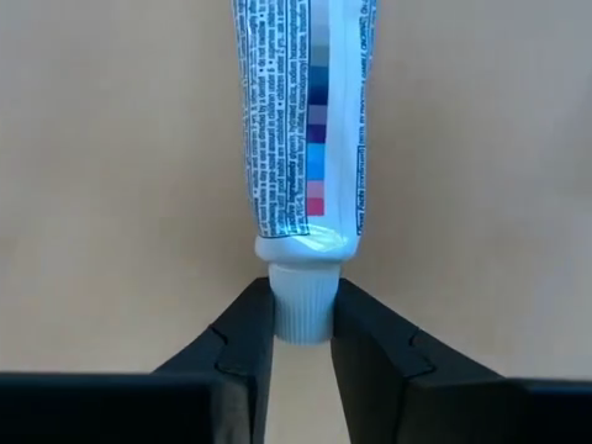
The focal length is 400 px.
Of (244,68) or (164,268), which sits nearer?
(244,68)

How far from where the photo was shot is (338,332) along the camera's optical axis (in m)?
0.090

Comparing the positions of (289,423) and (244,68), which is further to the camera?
(289,423)

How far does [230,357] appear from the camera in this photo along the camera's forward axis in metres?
0.062

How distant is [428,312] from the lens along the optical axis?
112mm

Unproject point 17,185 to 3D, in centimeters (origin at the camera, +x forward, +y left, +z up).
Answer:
(10.7, 7.9, 1.0)

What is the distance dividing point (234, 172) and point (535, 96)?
0.244 feet

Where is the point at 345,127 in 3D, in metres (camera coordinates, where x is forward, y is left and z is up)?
(0.083, -0.010, 0.019)

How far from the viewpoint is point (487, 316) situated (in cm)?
11.2

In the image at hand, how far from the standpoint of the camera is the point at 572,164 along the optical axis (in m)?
0.102

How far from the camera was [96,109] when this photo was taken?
0.333 feet

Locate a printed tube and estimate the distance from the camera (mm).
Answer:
(297, 117), 81 mm

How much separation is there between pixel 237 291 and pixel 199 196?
2.9 centimetres

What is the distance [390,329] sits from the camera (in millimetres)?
76

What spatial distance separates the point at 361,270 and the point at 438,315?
0.025m

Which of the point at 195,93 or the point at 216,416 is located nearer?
the point at 216,416

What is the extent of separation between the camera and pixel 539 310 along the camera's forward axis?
111mm

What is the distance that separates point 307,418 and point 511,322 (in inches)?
2.53
